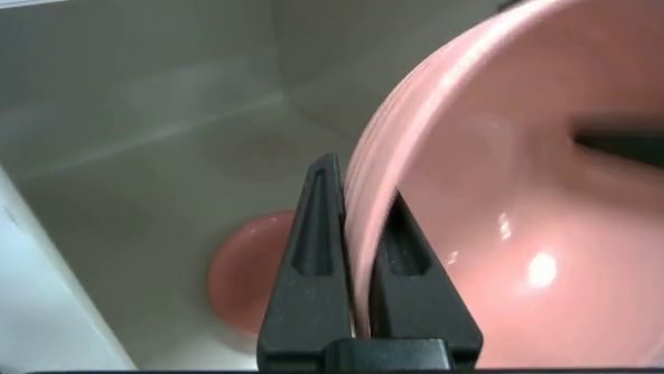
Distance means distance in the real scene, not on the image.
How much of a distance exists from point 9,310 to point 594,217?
0.785ft

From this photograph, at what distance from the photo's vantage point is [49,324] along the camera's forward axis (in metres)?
0.147

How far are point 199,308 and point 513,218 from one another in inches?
12.01

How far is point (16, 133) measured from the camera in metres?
0.508

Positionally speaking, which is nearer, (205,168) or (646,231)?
(646,231)

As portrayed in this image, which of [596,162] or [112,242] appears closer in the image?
[596,162]

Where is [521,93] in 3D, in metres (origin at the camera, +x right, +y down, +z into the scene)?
(0.072, -0.035, 0.140)

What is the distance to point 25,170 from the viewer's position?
52.9 centimetres

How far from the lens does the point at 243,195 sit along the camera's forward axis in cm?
51.8

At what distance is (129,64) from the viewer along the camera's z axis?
54.8 centimetres

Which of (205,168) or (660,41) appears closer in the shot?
(660,41)

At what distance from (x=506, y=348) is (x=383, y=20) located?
0.401 metres

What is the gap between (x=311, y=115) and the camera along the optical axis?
664mm

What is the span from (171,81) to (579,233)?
0.611 meters

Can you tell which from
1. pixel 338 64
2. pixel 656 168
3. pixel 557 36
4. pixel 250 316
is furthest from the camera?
pixel 338 64

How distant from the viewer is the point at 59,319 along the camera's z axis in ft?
0.489

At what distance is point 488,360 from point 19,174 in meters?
0.648

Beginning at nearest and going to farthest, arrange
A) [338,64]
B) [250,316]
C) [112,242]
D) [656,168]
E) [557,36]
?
[557,36] → [656,168] → [250,316] → [112,242] → [338,64]

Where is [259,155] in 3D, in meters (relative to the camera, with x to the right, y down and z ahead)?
(-0.118, -0.052, 0.597)

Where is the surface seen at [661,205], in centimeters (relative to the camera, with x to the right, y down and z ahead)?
(13.3, 0.8, 15.1)

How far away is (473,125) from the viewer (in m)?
0.146

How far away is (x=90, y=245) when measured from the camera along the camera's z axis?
0.427 m

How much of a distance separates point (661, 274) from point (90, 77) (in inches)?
25.24
